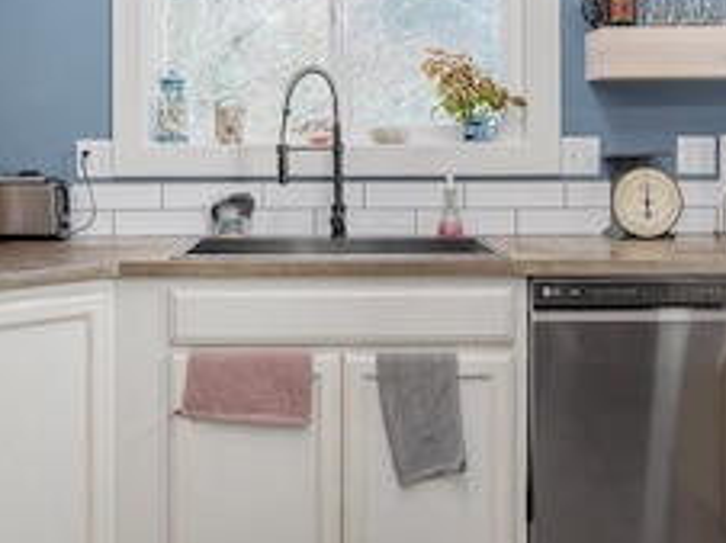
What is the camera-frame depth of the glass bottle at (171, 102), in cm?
327.9
